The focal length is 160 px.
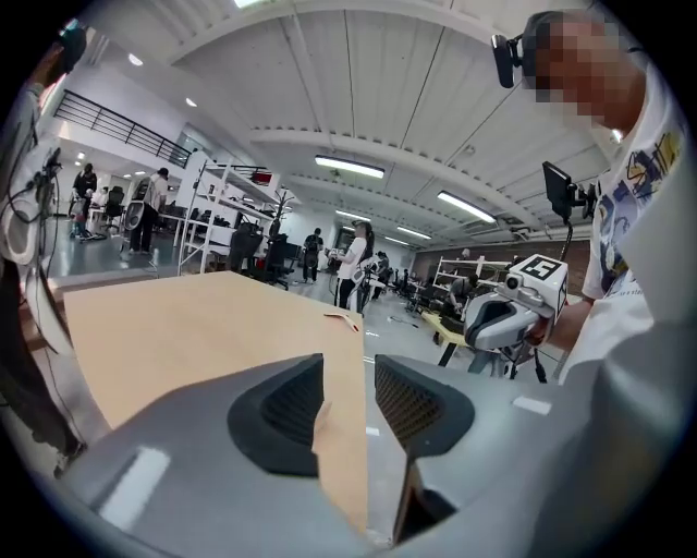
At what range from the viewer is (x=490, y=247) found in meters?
3.559

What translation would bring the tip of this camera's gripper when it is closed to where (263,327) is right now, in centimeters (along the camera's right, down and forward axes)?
(-32.8, 14.1, 45.6)

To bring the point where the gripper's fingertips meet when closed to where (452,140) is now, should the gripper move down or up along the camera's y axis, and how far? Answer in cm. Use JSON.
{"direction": "up", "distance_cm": 177.5}

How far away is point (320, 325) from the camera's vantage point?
72.5cm

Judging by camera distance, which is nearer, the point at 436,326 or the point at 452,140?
the point at 436,326

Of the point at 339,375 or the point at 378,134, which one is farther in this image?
the point at 378,134

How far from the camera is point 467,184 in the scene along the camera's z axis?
2.045 m

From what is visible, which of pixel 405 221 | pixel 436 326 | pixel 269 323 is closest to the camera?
pixel 269 323

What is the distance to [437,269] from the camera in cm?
495.0

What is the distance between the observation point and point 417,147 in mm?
1915

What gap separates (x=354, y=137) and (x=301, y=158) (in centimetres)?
153.1

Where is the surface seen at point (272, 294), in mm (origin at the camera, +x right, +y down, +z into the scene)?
(-445, 111, 921)

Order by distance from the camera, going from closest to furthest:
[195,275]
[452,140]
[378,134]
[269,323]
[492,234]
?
[269,323] < [195,275] < [452,140] < [378,134] < [492,234]

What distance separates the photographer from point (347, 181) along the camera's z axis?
3767mm

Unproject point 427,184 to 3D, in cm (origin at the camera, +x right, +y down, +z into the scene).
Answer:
(155.5, -179.0, 279.6)

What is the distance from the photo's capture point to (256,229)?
2.130 metres

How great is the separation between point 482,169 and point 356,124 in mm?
1929

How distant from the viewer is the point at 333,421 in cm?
27.9

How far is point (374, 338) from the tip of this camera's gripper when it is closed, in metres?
2.504

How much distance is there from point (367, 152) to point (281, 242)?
203.8 centimetres

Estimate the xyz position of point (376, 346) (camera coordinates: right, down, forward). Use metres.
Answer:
(0.400, 0.990, 2.200)

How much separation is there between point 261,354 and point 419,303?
4826mm

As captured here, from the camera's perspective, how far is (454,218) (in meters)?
3.819

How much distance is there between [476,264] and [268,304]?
443.5 centimetres

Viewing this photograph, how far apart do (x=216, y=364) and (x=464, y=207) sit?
11.117 ft

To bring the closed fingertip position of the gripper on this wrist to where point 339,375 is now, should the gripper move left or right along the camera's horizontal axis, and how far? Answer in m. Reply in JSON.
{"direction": "left", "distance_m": 0.033}
